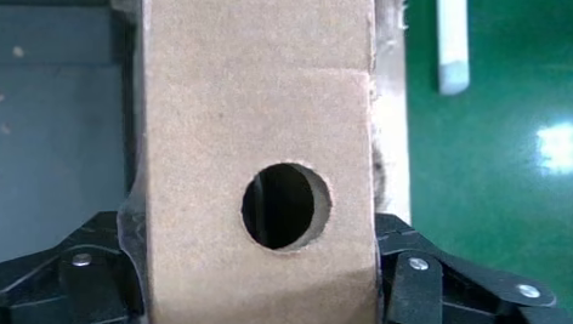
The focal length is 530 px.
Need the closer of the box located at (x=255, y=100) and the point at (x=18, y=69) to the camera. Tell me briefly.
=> Closer: the box located at (x=255, y=100)
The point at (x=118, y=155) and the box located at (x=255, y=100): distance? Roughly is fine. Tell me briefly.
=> About 0.32 meters apart.
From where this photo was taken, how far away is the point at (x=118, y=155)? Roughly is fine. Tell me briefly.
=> Maybe 0.41 meters.
